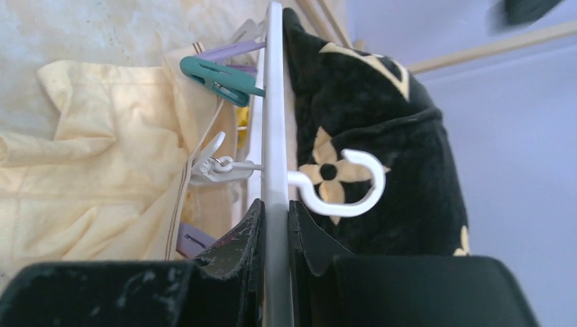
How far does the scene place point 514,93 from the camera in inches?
22.98

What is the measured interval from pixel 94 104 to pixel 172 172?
8.4 cm

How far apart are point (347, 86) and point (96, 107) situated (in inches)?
11.38

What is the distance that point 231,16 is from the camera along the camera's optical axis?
0.369 metres

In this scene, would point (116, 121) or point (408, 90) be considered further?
point (408, 90)

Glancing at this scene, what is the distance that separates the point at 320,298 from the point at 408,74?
429 millimetres

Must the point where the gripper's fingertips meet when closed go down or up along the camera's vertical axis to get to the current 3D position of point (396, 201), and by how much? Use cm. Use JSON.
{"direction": "down", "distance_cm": 2.7}

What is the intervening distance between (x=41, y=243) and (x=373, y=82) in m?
0.373

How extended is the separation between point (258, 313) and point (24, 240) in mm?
182

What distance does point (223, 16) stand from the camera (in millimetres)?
358

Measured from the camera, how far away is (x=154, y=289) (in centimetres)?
3.2

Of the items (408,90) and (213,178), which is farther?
(408,90)

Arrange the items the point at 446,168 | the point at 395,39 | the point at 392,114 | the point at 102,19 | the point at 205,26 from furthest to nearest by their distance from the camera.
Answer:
1. the point at 395,39
2. the point at 446,168
3. the point at 392,114
4. the point at 205,26
5. the point at 102,19

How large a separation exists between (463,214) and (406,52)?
42.5 centimetres

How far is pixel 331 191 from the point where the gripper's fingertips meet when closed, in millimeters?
289

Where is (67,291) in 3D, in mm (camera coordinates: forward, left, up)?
(31, 24, -14)

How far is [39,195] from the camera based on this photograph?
189 mm

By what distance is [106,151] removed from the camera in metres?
0.227

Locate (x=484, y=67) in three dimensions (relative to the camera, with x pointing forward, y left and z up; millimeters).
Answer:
(614, -414, 207)

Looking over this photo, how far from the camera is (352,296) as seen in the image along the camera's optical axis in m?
0.035

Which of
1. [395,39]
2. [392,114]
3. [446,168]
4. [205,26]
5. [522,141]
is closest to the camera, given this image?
[205,26]

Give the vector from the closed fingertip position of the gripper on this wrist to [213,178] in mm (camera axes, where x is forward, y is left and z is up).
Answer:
(35, 43, 13)

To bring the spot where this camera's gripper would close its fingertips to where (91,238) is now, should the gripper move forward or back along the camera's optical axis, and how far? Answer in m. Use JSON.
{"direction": "forward", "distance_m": 0.054}

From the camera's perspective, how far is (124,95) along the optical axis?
244 millimetres

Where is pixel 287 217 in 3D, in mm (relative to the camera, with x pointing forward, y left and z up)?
(137, 1, -24)

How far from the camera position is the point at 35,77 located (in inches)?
7.66

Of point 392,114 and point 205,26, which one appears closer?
point 205,26
